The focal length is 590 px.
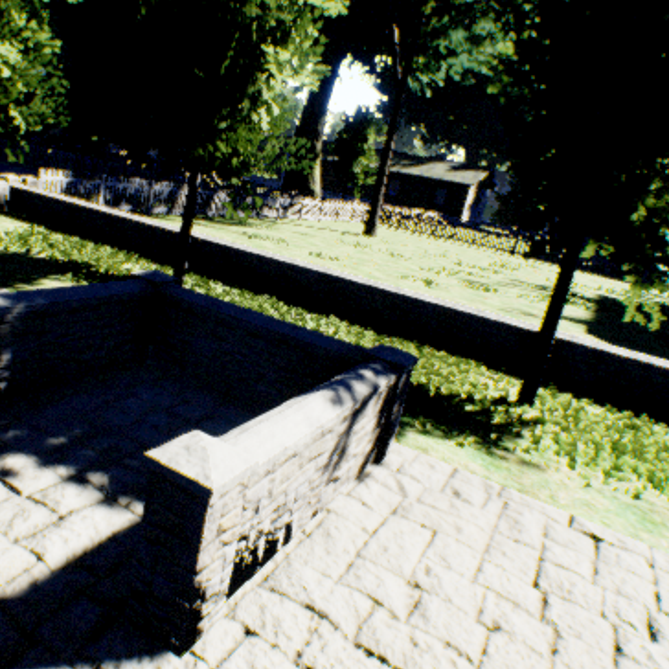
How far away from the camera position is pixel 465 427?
758cm

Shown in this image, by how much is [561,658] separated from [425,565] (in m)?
1.00

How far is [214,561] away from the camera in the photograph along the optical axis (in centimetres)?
321

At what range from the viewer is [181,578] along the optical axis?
310cm

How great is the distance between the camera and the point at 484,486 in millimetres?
6131

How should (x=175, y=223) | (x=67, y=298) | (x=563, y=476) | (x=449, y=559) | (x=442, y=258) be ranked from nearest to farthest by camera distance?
(x=449, y=559)
(x=67, y=298)
(x=563, y=476)
(x=175, y=223)
(x=442, y=258)

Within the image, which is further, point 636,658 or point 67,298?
point 67,298

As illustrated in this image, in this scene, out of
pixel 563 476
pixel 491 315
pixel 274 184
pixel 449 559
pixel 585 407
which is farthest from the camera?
pixel 274 184

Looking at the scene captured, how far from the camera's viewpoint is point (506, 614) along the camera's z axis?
4.31 meters

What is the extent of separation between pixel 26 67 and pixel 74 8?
3017 centimetres

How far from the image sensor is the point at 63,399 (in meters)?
5.66

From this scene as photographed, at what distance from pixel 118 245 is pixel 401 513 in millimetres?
10779

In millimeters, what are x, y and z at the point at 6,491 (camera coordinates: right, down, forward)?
(-2412, 1149, 4095)

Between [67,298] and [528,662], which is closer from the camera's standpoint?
[528,662]

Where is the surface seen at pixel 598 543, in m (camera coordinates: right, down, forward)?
(2.26, 1.81, 5.60)

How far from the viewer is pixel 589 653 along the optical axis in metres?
4.16

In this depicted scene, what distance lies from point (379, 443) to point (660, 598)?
2465 millimetres

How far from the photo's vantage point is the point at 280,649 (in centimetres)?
345

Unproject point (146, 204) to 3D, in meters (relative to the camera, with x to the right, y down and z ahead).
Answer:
(-7.07, -4.87, 21.01)

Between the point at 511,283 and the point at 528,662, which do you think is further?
the point at 511,283

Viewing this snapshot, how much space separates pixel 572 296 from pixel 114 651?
74.7 ft

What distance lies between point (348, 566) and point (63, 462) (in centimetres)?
240

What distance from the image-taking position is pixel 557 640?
420 centimetres
